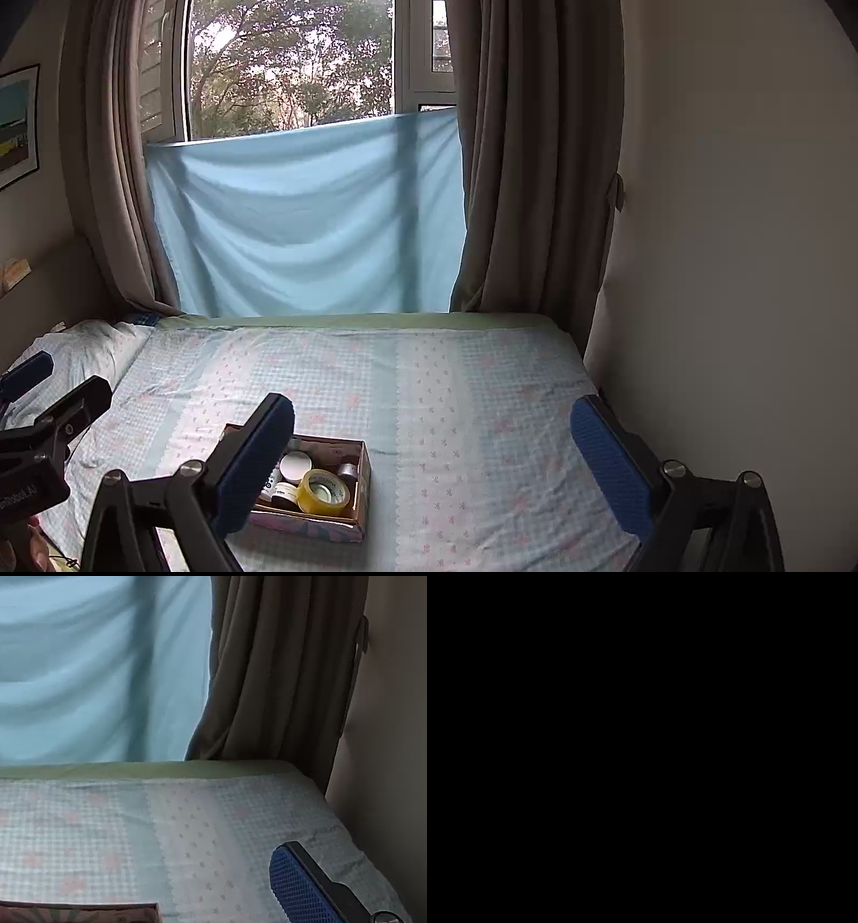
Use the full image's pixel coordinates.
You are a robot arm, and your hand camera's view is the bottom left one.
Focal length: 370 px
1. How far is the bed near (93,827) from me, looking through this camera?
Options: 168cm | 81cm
81cm
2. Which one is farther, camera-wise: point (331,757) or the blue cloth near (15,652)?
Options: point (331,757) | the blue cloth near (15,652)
point (331,757)
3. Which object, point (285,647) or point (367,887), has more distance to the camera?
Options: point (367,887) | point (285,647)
point (285,647)
